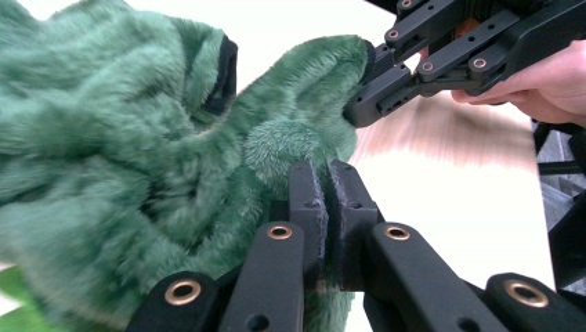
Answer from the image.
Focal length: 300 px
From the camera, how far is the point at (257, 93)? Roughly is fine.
approx. 0.14 metres
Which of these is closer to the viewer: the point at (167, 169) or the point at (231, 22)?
the point at (167, 169)
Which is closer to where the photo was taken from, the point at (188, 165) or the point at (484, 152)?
the point at (188, 165)
